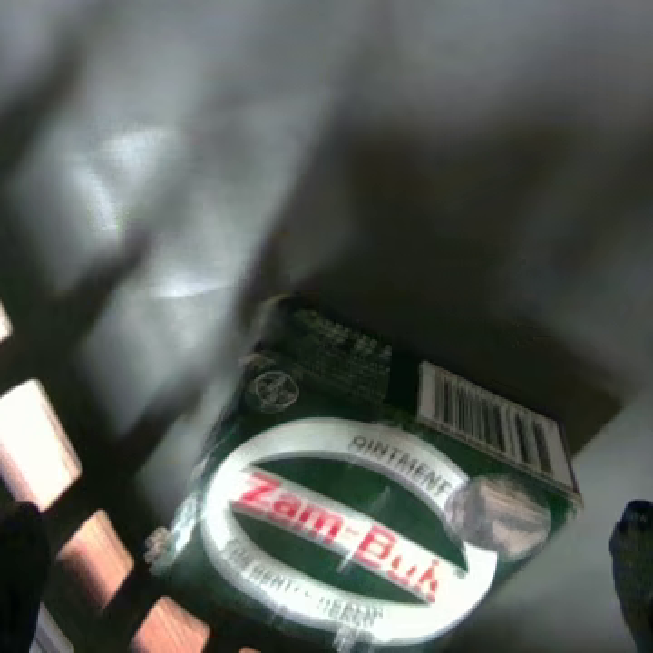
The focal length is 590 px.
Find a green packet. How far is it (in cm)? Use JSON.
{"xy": [385, 487], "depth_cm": 10.3}
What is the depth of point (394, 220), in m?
0.105
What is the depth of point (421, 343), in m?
0.114
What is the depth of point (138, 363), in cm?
13.1
